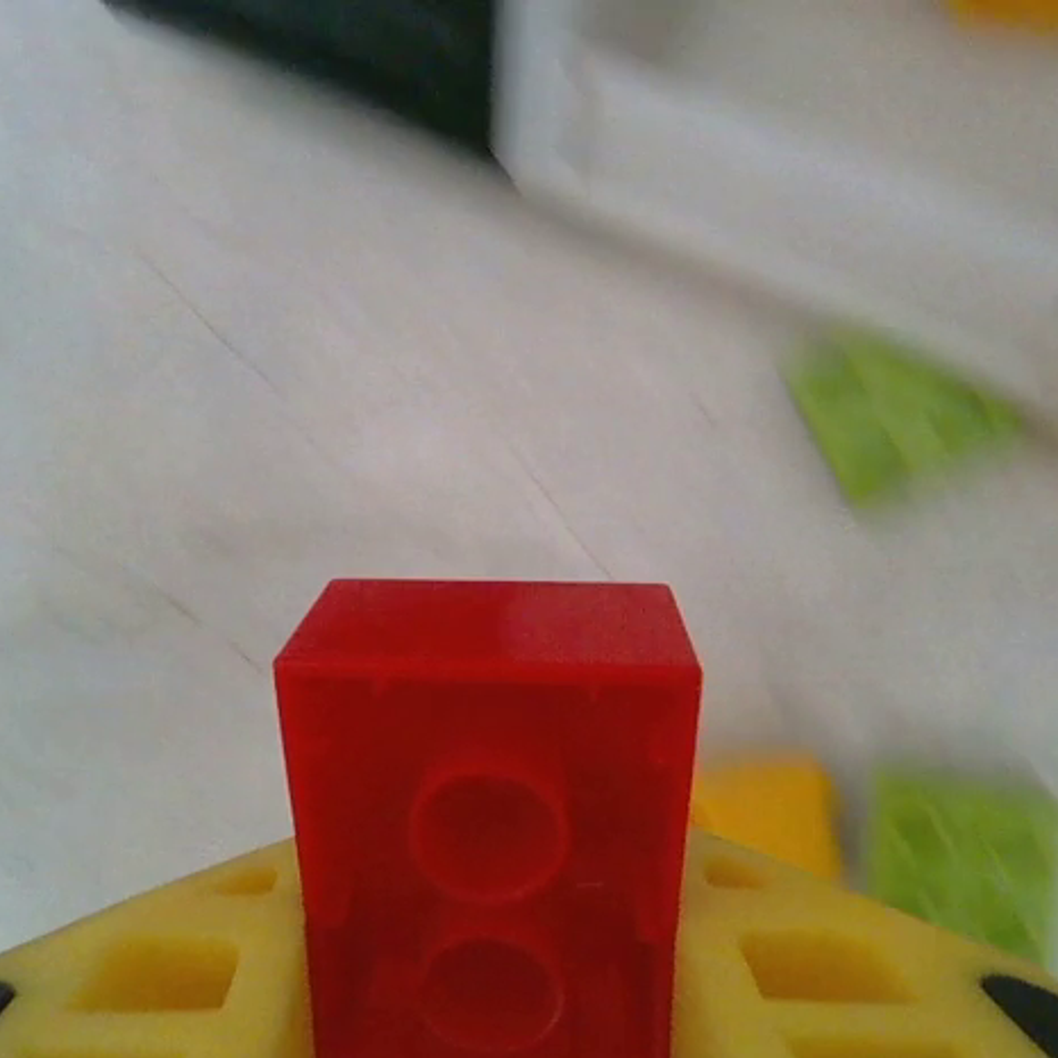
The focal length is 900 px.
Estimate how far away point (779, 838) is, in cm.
17.3
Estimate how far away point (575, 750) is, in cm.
6.2
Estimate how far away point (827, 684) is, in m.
0.188
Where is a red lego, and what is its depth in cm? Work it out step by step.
Pixel: (489, 736)
Opposite edges: (298, 835), (684, 835)
Apparent size = 684 - 298 = 386 px
Physical size ≈ 2.8 cm
Distance from the camera = focal length · physical size / apparent size = 900 · 2.8 / 386 = 6.5 cm
